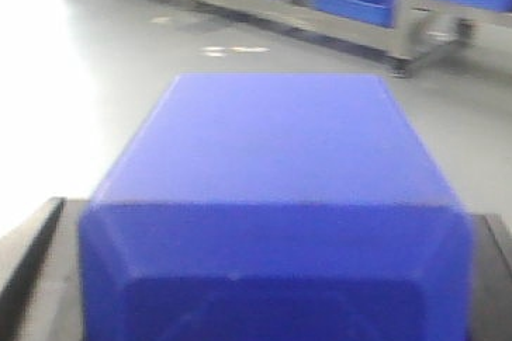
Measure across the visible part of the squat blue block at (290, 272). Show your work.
Actual size ~ 4.6 cm
Edges: (80, 272), (471, 272)
Apparent size = 471 - 80 = 391 px
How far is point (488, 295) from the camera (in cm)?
9.3
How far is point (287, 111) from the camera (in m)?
0.112
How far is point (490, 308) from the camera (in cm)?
9.1
